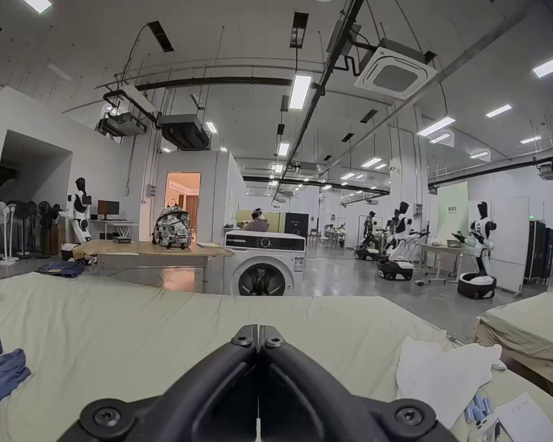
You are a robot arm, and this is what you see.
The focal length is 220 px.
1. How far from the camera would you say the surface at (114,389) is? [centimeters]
I'd say 27.6 centimeters.
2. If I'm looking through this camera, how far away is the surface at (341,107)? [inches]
The depth is 276.3 inches.
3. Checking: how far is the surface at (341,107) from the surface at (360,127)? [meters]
Around 1.582 meters, point to point.
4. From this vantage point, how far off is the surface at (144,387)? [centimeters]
It's roughly 31.6 centimeters from the lens.
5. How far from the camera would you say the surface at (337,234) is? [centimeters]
The surface at (337,234) sits about 783.8 centimeters away.
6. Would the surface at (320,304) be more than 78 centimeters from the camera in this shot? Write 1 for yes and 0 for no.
1
